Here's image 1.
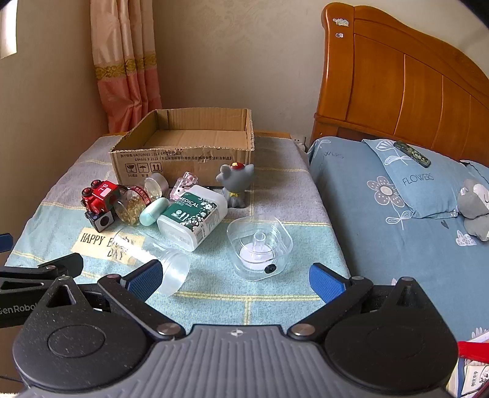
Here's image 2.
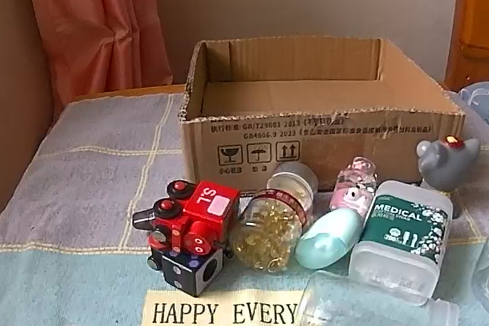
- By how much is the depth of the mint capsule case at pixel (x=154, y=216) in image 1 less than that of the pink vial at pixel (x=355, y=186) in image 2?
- 5.6 centimetres.
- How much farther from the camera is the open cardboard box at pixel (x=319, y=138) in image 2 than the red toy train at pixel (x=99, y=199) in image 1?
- 6.7 centimetres.
